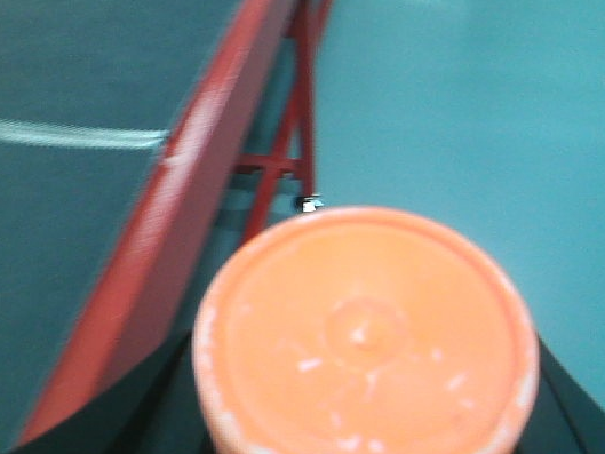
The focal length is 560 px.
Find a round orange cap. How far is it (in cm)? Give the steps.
Location: (365, 348)
Edges: (193, 355), (538, 355)
Apparent size = 538 − 193 = 345 px
Physical size ≈ 5.2 cm
Distance = focal length × physical size / apparent size = 560 × 5.2 / 345 = 8.4 cm
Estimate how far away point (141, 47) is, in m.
0.668
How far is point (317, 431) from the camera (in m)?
0.076
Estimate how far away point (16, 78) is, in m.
0.667
